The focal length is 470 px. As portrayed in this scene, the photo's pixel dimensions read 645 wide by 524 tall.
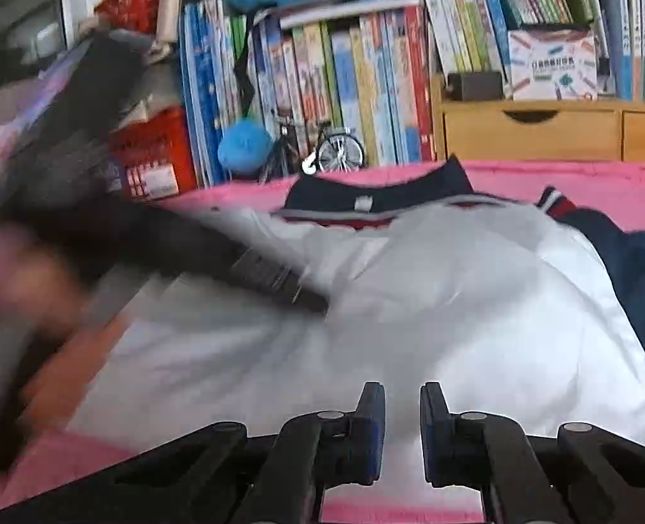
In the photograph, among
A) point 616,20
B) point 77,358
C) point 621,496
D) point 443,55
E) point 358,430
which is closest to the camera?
point 621,496

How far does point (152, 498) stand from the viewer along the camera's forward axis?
0.064 m

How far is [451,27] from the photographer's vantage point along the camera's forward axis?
596mm

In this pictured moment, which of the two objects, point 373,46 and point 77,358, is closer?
point 77,358

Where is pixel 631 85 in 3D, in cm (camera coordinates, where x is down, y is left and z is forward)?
(-24.3, -39.5, 50.6)

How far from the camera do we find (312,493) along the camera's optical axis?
0.069 metres

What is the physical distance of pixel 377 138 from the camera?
666 millimetres

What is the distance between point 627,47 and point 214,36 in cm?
56.6

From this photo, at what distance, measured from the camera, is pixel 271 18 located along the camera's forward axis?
2.040 ft

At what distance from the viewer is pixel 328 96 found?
2.167 ft

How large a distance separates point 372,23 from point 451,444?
62.7 cm

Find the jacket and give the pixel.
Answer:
(458, 303)

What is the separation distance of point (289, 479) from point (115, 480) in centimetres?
3.0

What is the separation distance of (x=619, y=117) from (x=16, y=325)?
0.641 m

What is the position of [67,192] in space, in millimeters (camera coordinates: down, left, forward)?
(-22, 81, 134)

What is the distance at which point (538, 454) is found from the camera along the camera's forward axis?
7.8 centimetres

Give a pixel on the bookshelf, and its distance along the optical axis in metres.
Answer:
[458,55], 0.609 metres

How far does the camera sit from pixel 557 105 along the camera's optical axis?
53.4 centimetres

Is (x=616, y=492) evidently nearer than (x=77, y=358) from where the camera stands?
Yes
